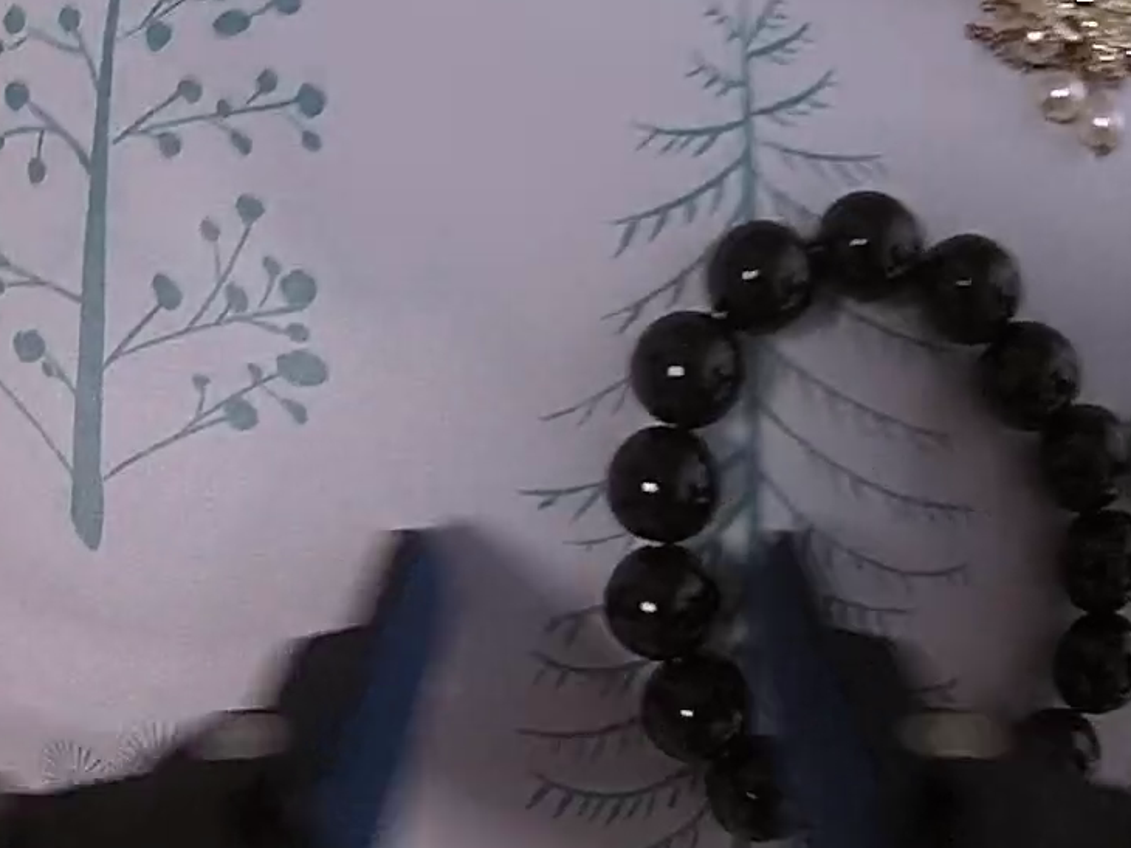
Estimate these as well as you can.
Quick check: the black beads seen at <673, 486> wider than 30 mm?
Nope.

